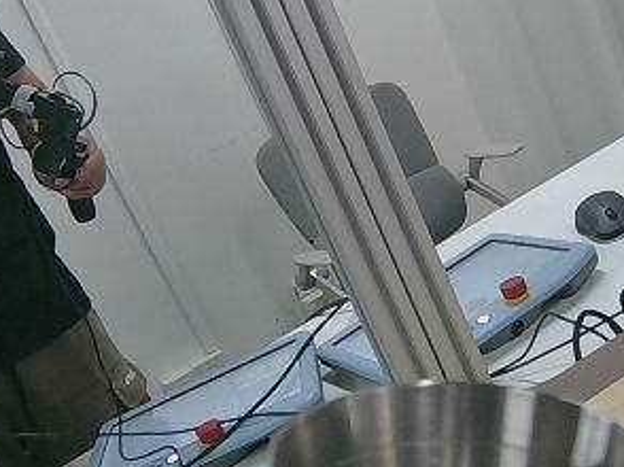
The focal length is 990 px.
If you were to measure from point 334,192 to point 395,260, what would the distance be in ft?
0.197

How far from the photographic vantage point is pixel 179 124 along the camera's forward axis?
8.432 feet

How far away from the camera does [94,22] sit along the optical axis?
2.487 m

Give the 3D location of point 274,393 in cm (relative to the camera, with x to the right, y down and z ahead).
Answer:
(-4.2, 18.1, 111.5)

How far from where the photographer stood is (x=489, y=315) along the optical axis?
1.052 m

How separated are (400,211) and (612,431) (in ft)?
1.362

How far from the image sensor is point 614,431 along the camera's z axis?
21.8 centimetres

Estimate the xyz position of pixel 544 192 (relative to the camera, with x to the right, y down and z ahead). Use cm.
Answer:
(34.8, -6.2, 146.2)

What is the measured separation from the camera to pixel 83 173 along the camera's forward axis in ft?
4.342

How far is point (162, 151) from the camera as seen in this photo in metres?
2.562

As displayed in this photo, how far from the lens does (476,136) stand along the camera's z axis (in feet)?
9.371

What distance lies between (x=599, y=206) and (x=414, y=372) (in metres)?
0.655

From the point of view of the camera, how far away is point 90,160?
1.339 meters

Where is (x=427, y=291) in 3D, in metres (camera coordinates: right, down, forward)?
(0.076, 0.038, 0.642)

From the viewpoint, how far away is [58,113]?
3.880ft

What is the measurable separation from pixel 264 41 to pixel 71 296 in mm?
1073

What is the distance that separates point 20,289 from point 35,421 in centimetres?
20.4

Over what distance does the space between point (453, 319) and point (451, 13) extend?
2.276 m
